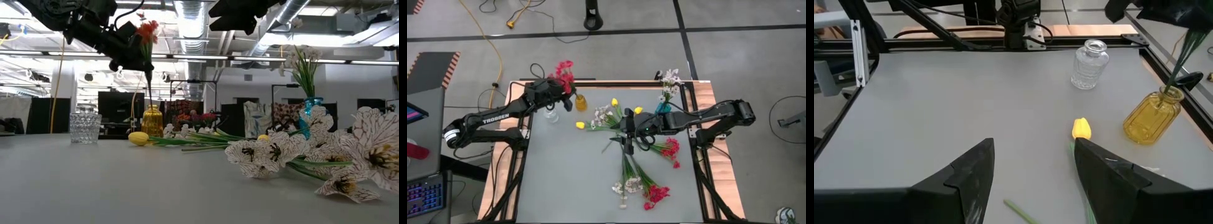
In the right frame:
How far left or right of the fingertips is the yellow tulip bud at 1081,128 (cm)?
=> Right by 10.8 cm.
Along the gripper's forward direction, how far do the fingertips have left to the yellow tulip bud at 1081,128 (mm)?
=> 238 mm.
